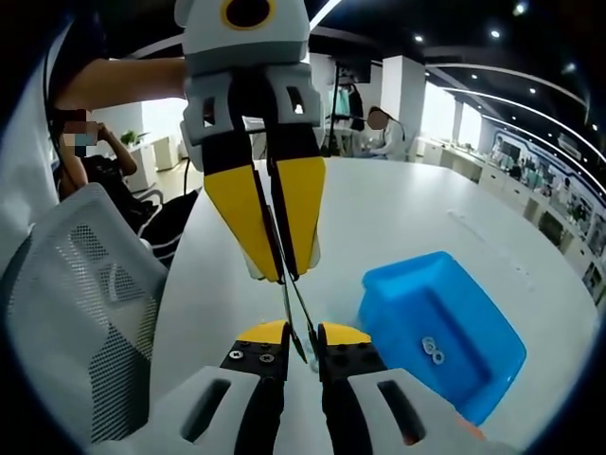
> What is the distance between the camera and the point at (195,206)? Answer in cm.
~37.0 centimeters
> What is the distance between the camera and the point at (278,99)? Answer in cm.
~9.0 centimeters
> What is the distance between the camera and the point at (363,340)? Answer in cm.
~8.1 centimeters
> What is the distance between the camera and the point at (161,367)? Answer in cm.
~11.5 centimeters
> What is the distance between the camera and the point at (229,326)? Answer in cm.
~16.8 centimeters
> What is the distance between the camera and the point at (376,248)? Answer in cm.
~27.8 centimeters
